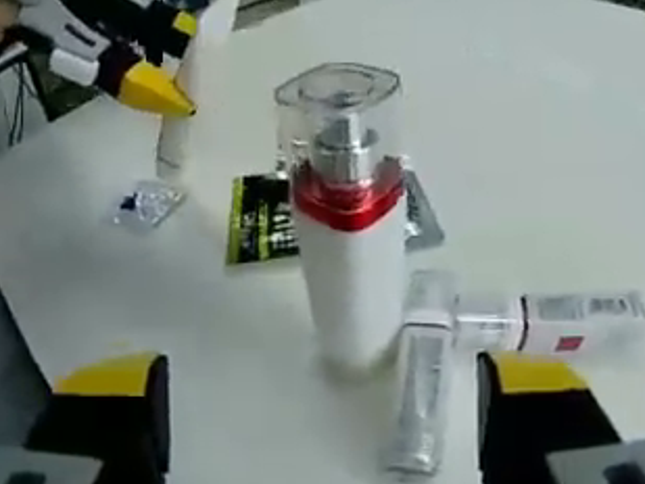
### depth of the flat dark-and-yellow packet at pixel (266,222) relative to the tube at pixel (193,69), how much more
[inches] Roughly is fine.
4

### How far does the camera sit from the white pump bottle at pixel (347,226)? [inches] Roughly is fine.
7

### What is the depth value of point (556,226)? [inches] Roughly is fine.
12

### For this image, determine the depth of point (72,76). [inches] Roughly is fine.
9

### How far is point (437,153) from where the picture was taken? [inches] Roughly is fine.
16

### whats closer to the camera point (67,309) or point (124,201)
point (67,309)

